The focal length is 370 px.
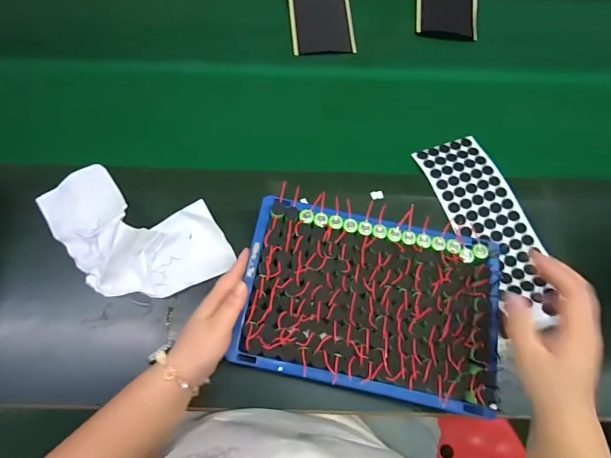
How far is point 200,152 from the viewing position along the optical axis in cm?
86.3

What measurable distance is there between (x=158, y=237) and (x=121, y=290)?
86 millimetres

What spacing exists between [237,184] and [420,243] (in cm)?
27.7

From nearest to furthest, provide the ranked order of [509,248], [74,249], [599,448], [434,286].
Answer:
[599,448]
[434,286]
[74,249]
[509,248]

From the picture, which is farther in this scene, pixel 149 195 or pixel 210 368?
pixel 149 195

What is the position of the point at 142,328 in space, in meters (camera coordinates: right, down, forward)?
(-0.219, 0.133, 0.479)

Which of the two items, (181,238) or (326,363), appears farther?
(181,238)

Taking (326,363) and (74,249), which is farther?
(74,249)

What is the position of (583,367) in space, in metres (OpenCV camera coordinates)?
(0.242, 0.121, 0.345)

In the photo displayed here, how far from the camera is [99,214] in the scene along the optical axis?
0.515 metres

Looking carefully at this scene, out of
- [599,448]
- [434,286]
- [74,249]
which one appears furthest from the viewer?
[74,249]

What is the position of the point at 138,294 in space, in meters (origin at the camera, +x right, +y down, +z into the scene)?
(-0.229, 0.089, 0.491)

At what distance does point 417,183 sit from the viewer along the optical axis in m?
0.593

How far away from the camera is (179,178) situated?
1.749 ft

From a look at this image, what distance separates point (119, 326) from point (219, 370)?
0.152m

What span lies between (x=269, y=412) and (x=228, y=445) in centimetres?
15.3

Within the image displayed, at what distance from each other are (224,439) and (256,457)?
3.9cm

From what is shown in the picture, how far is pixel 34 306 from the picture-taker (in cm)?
49.2

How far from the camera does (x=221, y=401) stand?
446 millimetres

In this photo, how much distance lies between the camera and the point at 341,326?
1.399ft

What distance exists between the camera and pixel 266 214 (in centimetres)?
47.1

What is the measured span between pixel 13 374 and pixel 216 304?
0.322 m

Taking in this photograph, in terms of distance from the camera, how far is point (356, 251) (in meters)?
0.460
